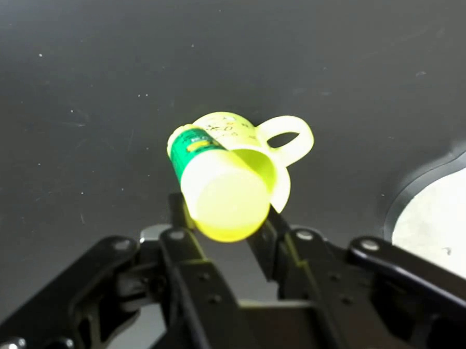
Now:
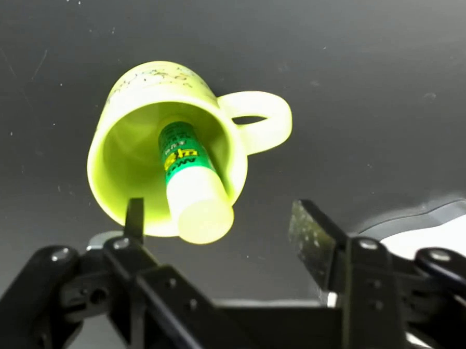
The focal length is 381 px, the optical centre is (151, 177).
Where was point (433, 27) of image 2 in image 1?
[404, 27]
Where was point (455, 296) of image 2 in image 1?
on the gripper
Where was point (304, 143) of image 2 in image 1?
[332, 135]
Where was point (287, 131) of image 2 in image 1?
[311, 140]
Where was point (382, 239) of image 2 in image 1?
[422, 190]
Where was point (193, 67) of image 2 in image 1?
[234, 109]
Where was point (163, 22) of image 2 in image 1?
[205, 88]
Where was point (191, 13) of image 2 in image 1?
[222, 77]
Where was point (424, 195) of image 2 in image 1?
[448, 145]
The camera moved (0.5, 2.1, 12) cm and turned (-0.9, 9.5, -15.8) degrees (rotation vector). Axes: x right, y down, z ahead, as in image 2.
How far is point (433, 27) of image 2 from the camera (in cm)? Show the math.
In image 1: (404, 27)
Lens distortion: small
With the camera's turn undone = (404, 27) rotated by (0.9, -9.5, 15.8) degrees = (351, 95)
Shift in x = 351 - 433 = -82 px
Pixels from centre = 351 - 151 = 200 px
Depth = (focal length * move right - pixels from centre * move ahead) / shift = (381 * 0.5 - 200 * 12) / (-82) = (190.5 - 2400) / (-82) = -2209.5 / (-82) = 26.9 cm
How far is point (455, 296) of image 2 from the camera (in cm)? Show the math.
In image 1: it moves with the camera, so can't triangulate
Estimated depth ≈ 10.7 cm
